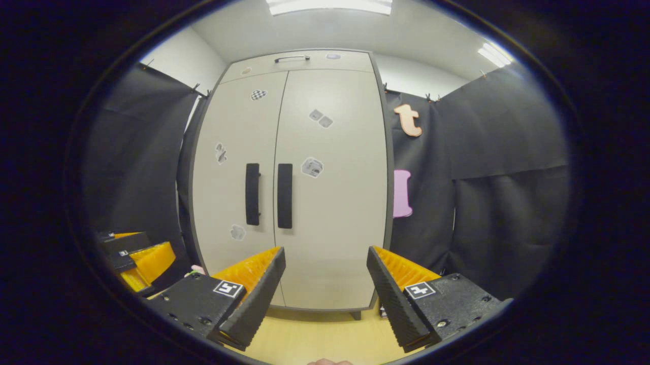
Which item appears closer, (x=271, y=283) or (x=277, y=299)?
(x=271, y=283)

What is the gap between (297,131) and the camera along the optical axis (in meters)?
0.342

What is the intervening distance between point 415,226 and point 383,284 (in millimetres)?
963

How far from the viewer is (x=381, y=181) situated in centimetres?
35.0

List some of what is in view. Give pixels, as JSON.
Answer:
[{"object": "wood-look floor", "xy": [325, 337]}]

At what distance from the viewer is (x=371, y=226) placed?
1.154ft

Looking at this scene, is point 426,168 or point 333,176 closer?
point 333,176

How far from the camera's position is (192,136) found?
70.5 centimetres

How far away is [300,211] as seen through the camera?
0.346m

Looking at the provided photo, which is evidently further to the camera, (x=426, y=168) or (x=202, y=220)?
(x=426, y=168)

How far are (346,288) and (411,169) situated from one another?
803 mm

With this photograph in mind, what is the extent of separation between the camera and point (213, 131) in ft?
1.117

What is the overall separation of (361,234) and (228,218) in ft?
1.070

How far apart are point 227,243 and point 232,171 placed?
212mm

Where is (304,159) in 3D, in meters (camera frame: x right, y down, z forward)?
(-0.047, -0.065, 0.344)

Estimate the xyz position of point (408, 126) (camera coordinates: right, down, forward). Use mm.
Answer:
(519, -430, 864)

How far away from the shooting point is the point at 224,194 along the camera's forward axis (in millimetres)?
344

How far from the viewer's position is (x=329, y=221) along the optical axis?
349 mm
